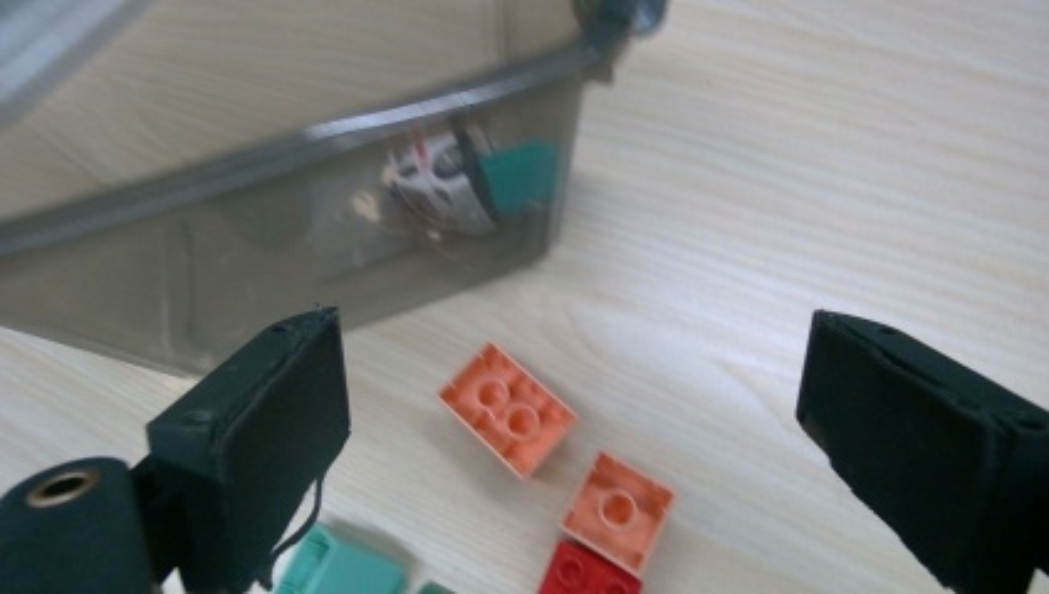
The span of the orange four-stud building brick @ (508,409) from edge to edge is 3 cm.
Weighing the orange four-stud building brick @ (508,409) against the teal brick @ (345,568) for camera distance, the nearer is the teal brick.
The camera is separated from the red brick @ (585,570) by 18 cm.
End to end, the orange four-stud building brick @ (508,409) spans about 5 cm.
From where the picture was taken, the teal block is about 19 cm away.
